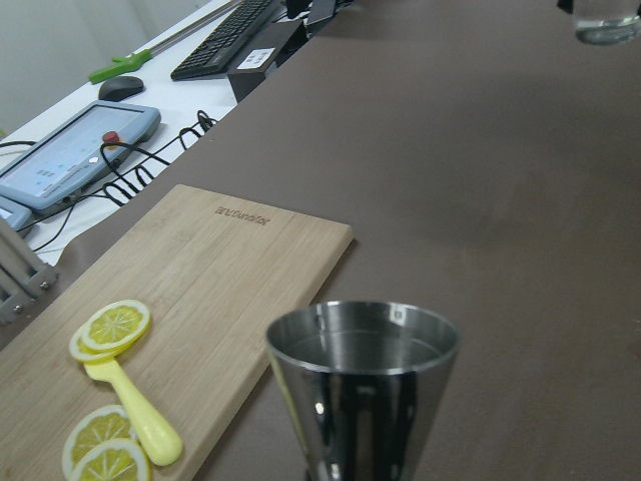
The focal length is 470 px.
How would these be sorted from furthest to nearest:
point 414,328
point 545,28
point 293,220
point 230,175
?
point 545,28
point 230,175
point 293,220
point 414,328

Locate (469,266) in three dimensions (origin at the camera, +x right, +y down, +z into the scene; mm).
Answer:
(128, 20, 402)

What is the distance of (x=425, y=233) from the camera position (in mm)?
439

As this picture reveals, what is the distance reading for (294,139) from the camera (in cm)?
60.4

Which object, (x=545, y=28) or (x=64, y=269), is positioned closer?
(x=64, y=269)

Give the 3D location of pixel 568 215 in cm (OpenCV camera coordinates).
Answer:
(22.1, -2.4, 41.7)

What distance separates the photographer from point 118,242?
50.3 cm

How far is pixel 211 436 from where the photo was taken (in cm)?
33.0

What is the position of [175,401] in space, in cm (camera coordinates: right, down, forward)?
(-11.0, 11.9, 35.1)

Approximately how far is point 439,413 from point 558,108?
1.286 feet

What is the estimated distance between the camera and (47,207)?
30.54 inches

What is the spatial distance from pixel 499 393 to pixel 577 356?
6.2 centimetres

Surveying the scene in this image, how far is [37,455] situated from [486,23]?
0.780 meters

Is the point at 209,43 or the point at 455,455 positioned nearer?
the point at 455,455

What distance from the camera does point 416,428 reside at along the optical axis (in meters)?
0.105

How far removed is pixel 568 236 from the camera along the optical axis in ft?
1.315

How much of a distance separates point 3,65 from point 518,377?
258.7cm

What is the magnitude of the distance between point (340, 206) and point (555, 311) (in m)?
0.229

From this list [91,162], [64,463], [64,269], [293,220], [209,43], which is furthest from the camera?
[209,43]

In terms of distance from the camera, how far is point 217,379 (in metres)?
0.356

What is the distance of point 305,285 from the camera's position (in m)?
0.405

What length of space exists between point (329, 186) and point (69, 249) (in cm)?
30.5

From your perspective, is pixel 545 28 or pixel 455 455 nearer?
pixel 455 455
